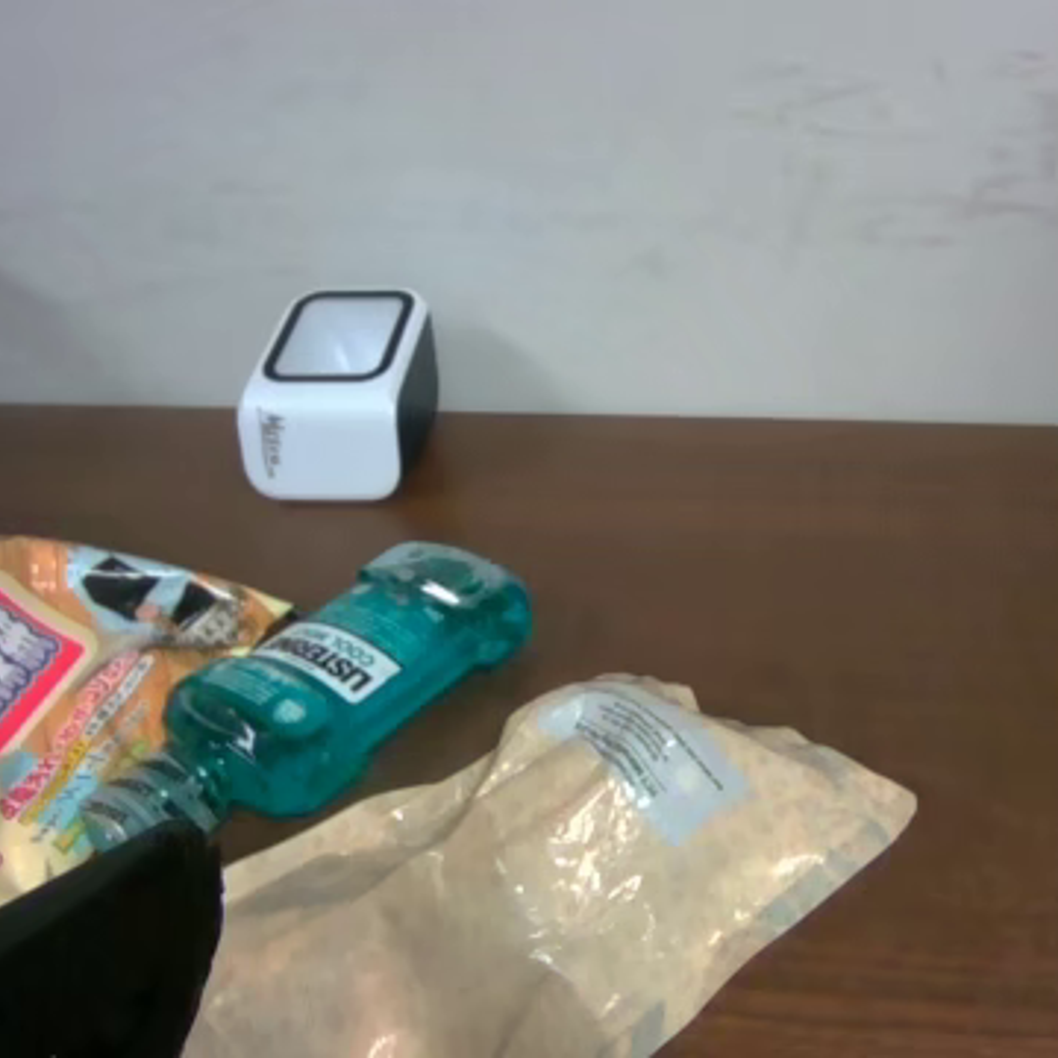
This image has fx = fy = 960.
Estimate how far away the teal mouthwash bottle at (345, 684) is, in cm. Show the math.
Actual size ≈ 17.2 cm
Opposite edges: (95, 842), (513, 579)
Size in the image = √((513 - 95)² + (842 - 579)²) = 494 px
Distance from the camera = focal length · actual size / size in the image = 960 · 17.2 / 494 = 33.4 cm
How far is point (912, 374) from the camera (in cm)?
60.0
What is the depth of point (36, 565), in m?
0.37
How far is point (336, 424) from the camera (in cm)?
50.9
